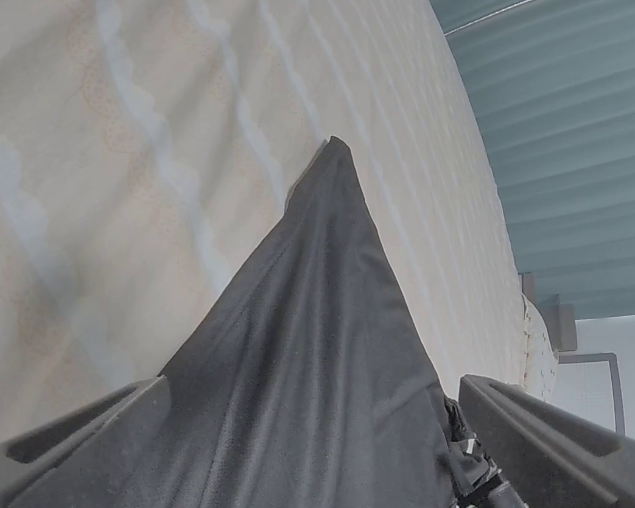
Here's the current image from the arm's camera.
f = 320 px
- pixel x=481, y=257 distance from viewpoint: 72 centimeters
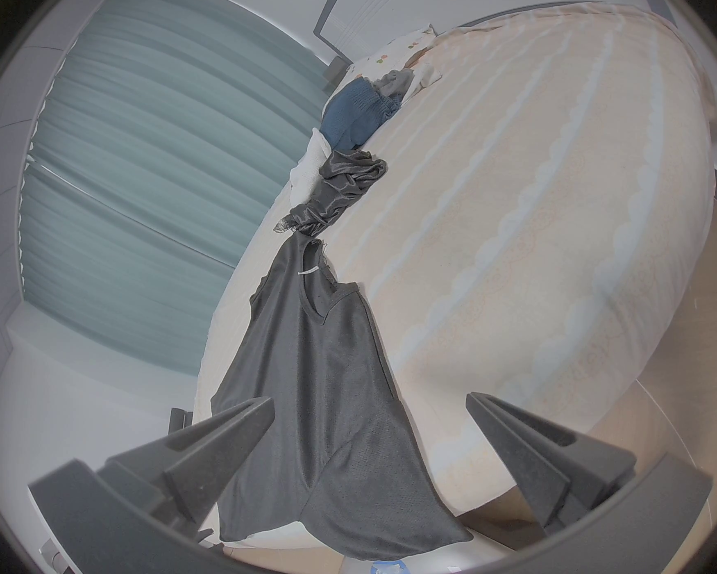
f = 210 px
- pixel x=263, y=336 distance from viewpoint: 38 centimeters
